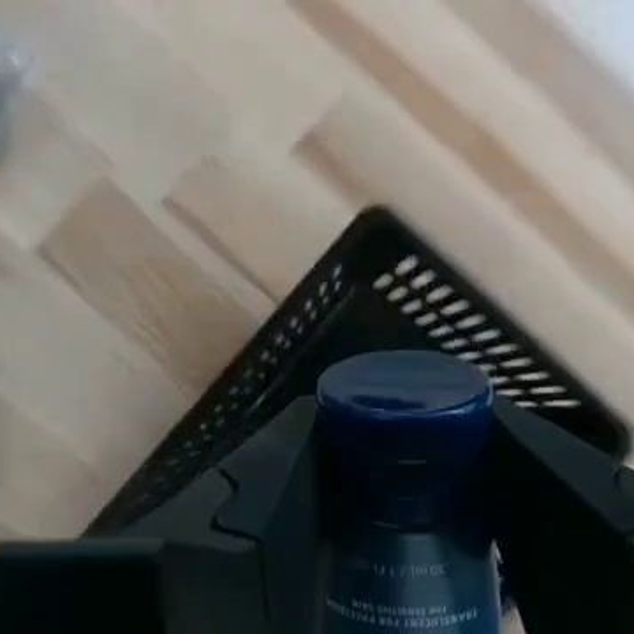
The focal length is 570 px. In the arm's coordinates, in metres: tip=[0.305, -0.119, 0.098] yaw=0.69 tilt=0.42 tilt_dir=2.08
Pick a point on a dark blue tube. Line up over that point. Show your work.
Dark blue tube: pixel (402, 467)
Spot straight below the gripper: (407, 415)
Offset right in the image ≈ -0.005 m
Offset up in the image ≈ -0.005 m
Image right, in the arm's axes = (cos(yaw), sin(yaw)) = (cos(0.69), sin(0.69)) = (0.771, 0.637)
Image up, in the arm's axes = (-sin(yaw), cos(yaw)) = (-0.637, 0.771)
Move = offset right × image right + offset up × image up = -0.005 × (0.771, 0.637) + (-0.005) × (-0.637, 0.771) = (-0.001, -0.007) m
Target = tip + move = (0.305, -0.119) + (-0.001, -0.007) = (0.304, -0.126) m
Length of the move = √((-0.001)² + (-0.007)²) = 0.007 m
Lined up already (within 0.02 m)? 0.007 < 0.02, so yes
